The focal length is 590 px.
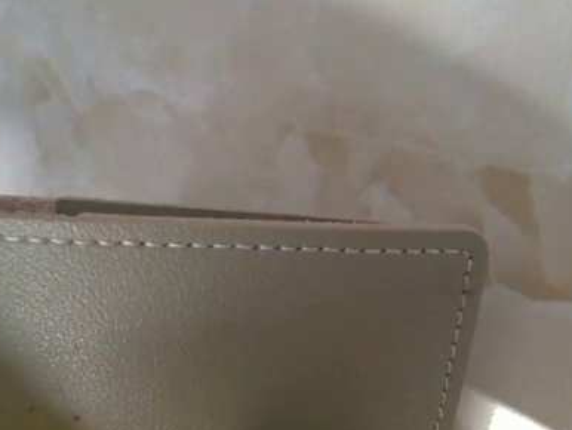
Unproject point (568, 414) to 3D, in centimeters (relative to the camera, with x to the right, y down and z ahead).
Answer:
(5.0, 3.5, 9.8)

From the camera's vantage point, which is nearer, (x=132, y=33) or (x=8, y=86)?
(x=132, y=33)

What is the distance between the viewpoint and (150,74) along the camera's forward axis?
0.146 m

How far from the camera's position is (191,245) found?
80 mm

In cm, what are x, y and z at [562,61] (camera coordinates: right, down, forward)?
(4.4, -2.4, 9.4)

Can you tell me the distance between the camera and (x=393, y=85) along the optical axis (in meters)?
0.111

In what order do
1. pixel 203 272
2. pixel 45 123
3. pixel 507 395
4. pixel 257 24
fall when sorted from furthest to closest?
pixel 45 123, pixel 257 24, pixel 507 395, pixel 203 272

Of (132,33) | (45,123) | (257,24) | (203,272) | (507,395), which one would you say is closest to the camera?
(203,272)

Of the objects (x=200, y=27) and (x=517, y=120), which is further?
(x=200, y=27)

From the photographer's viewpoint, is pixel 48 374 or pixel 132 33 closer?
pixel 48 374

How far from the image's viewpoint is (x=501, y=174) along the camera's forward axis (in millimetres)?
101

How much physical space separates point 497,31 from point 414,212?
0.112 ft

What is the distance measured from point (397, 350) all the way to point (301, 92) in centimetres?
5.9

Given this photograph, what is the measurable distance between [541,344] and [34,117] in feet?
0.485

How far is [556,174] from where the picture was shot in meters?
0.096

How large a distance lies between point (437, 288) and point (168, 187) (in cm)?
8.1

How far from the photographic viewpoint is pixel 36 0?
16.7 centimetres

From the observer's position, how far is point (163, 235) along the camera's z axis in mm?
80

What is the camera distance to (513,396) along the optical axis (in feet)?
0.338

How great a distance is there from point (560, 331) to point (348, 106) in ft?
0.188

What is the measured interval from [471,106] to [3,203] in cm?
8.1

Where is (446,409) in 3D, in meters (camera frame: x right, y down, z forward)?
(0.027, 0.032, 0.093)

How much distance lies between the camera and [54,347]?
0.083m
